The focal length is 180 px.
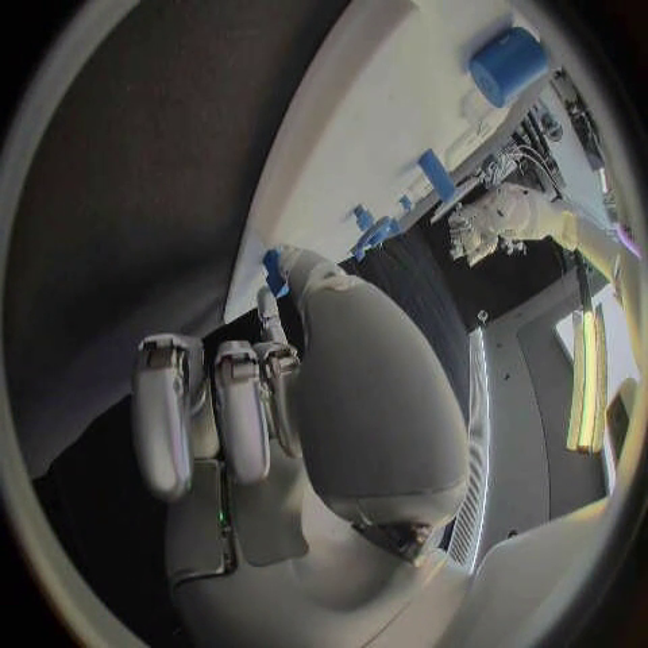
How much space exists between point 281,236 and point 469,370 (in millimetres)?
2498

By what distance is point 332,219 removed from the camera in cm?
12.0

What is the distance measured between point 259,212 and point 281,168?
24 millimetres

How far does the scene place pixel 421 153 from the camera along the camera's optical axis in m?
0.104

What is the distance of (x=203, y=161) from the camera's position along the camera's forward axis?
4.7 cm

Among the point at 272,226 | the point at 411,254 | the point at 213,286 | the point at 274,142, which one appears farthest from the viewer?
the point at 411,254

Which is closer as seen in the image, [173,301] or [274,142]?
[274,142]

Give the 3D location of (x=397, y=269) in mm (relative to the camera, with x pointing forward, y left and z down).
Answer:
(1274, -589, -331)

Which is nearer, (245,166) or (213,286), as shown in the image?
(245,166)

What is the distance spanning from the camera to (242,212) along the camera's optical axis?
84 millimetres

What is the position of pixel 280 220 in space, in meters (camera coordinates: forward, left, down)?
(0.080, 0.019, -0.039)

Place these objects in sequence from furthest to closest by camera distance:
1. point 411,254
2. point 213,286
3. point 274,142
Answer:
point 411,254, point 213,286, point 274,142

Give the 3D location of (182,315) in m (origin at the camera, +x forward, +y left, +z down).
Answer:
(0.113, 0.101, -0.005)

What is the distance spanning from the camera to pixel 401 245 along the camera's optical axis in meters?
1.456

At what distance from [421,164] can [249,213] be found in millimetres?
137

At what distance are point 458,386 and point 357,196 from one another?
76.39 inches

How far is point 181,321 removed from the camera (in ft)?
0.386

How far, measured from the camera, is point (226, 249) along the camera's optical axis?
0.317 ft

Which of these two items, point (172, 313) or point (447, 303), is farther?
point (447, 303)

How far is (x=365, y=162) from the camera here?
80 millimetres

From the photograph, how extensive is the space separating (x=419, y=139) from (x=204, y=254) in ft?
0.477

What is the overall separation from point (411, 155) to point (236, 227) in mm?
125

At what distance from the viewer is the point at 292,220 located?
0.288ft
